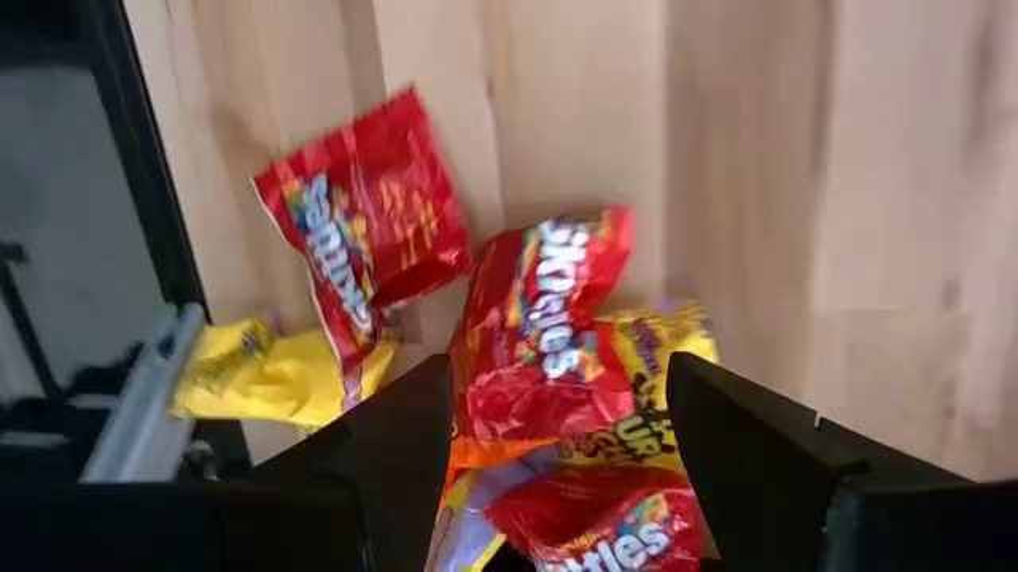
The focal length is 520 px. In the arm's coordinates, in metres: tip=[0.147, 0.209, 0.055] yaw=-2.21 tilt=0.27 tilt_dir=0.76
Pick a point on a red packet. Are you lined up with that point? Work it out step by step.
Red packet: at (541, 343)
Spot straight below the gripper: (599, 298)
Offset right in the picture ≈ -0.014 m
Offset up in the picture ≈ -0.011 m
Picture right, in the arm's axes = (cos(yaw), sin(yaw)) = (cos(-2.21), sin(-2.21)) = (-0.597, -0.803)
Picture up, in the arm's axes = (-sin(yaw), cos(yaw)) = (0.803, -0.597)
Move = offset right × picture right + offset up × picture up = -0.014 × (-0.597, -0.803) + (-0.011) × (0.803, -0.597) = (0.000, 0.018) m
Goal = tip + move = (0.147, 0.209) + (0.000, 0.018) = (0.147, 0.227) m
Length of the move = √(0.000² + 0.018²) = 0.018 m
Lined up (within 0.02 m)? 0.018 < 0.02, so yes
